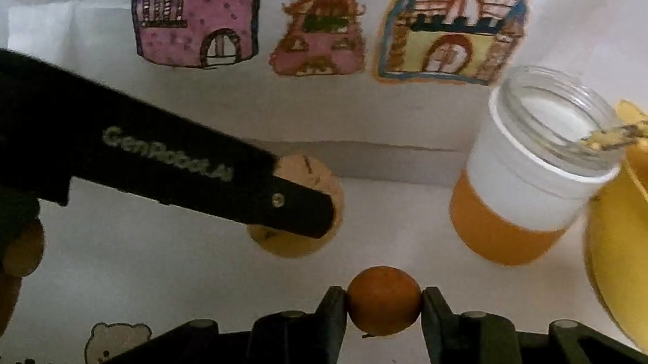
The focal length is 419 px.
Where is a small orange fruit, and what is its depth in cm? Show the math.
Position in the image: (383, 302)
Endpoints: (384, 266), (384, 335)
Apparent size = 335 - 266 = 69 px
Actual size ≈ 2.4 cm
Distance from the camera = focal length · actual size / apparent size = 419 · 2.4 / 69 = 14.6 cm
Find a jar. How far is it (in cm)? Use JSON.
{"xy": [533, 170], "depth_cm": 20.5}
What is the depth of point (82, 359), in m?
0.16
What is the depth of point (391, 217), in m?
0.27
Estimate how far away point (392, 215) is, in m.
0.28
